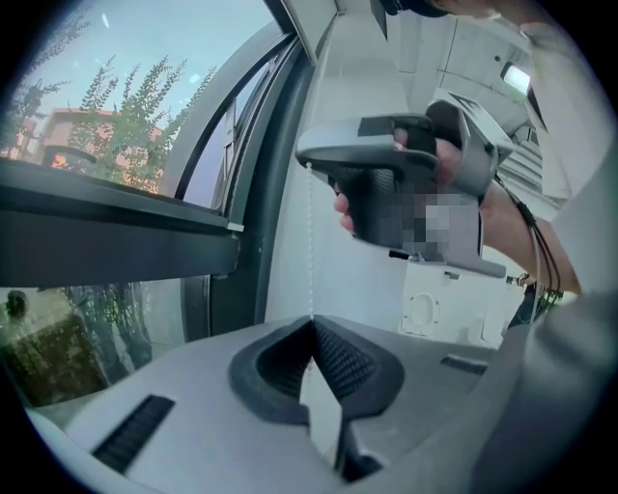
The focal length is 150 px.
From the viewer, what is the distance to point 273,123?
9.62 inches

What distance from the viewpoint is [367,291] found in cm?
21.4

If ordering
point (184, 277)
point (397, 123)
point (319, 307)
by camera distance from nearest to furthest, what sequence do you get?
point (397, 123) → point (184, 277) → point (319, 307)

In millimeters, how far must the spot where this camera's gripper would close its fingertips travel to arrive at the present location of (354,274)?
128

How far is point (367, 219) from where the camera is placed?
13.5 cm

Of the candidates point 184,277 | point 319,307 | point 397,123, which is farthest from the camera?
point 319,307

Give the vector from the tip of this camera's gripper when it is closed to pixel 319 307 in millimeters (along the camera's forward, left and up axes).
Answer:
(130, -8, -55)

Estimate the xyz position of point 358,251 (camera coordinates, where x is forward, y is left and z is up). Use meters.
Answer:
(0.221, -0.076, -0.010)

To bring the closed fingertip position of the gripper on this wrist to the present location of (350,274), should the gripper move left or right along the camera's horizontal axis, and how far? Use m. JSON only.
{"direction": "right", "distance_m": 0.056}

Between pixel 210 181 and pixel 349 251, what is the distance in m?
0.344

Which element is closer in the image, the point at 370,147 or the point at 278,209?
the point at 370,147

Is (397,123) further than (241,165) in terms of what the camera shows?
No

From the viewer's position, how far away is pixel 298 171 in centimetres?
26.4

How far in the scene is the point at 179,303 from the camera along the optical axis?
0.327 m

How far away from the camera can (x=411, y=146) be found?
95 millimetres

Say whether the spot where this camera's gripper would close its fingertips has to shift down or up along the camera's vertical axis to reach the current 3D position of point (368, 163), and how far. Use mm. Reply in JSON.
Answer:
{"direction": "up", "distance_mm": 125}

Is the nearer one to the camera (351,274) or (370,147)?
(370,147)

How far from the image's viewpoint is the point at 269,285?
0.270 m

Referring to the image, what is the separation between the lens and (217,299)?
0.270m

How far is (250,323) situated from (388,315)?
243mm

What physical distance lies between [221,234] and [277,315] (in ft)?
0.594

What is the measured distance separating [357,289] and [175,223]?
0.268 meters

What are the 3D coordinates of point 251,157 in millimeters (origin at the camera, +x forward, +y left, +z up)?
(216, 99, 149)

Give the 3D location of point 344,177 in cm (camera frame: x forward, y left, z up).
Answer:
(13.1, -3.3, 6.6)

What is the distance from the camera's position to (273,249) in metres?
0.270

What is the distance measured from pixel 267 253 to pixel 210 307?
199 millimetres

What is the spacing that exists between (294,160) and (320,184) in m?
0.080
